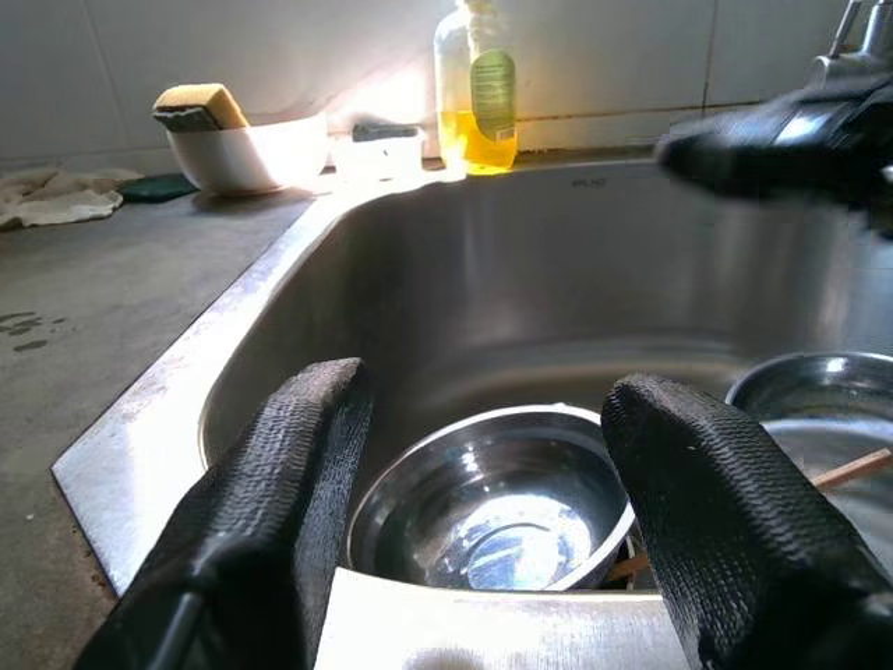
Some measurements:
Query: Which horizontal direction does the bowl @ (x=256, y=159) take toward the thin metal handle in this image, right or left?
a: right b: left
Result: a
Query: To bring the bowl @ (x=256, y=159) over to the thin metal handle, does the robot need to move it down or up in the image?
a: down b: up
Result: b
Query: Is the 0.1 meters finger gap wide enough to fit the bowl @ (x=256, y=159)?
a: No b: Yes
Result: b
